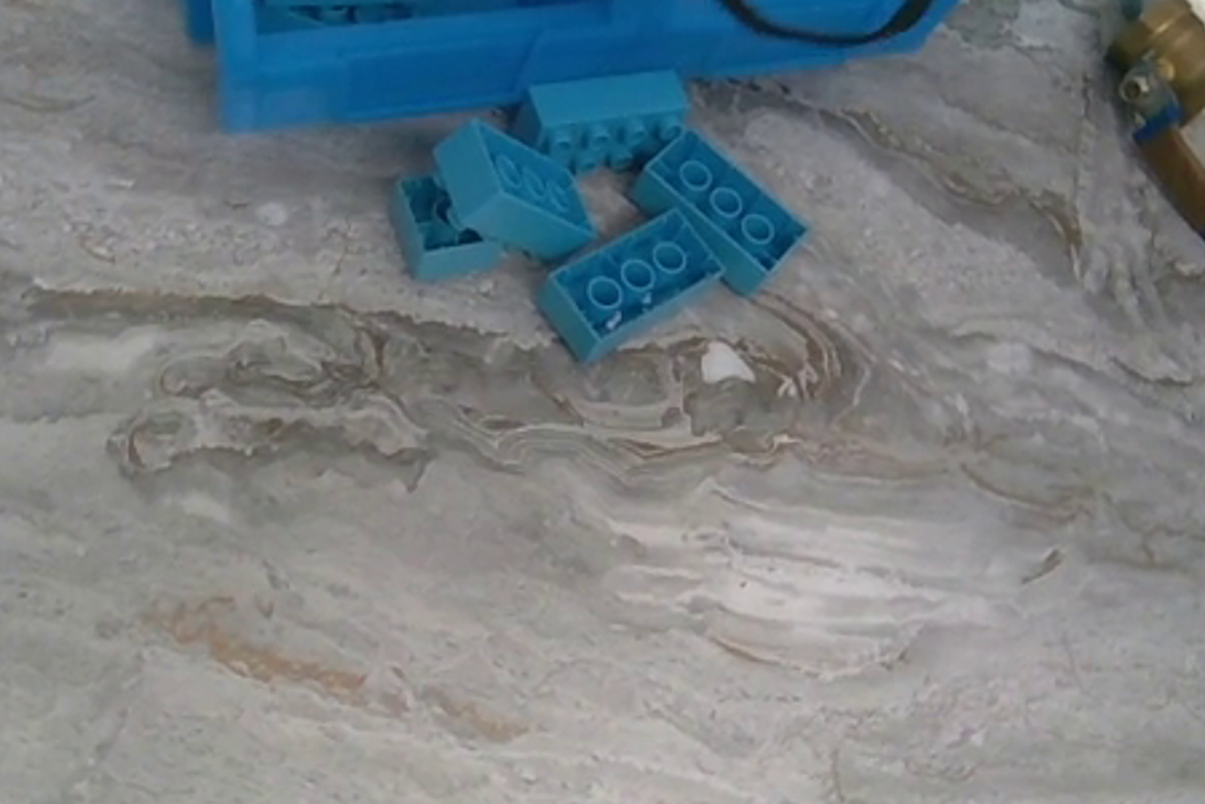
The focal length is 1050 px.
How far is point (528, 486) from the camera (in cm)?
37.0
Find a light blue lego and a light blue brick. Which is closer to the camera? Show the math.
Light blue lego: pixel (692, 175), depth ≈ 41.3 cm
Light blue brick: pixel (512, 194), depth ≈ 35.9 cm
Comparison: 35.9 < 41.3
Closer: light blue brick
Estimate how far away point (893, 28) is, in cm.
41.8
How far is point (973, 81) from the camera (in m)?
0.50
